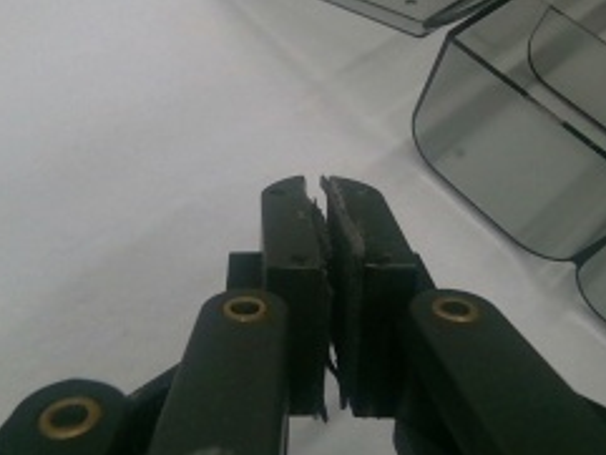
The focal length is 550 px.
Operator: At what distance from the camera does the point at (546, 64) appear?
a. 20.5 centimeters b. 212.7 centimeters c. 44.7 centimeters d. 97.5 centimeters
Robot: a
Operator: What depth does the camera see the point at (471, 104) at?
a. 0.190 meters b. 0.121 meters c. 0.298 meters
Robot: a
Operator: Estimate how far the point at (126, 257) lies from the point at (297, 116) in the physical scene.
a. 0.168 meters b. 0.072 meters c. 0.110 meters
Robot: b
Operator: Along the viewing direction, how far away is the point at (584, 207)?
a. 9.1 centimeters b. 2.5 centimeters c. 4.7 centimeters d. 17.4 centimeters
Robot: d
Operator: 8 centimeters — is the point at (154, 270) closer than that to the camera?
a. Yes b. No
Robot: b
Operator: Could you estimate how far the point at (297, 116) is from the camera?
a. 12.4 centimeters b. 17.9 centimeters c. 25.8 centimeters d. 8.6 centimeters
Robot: b
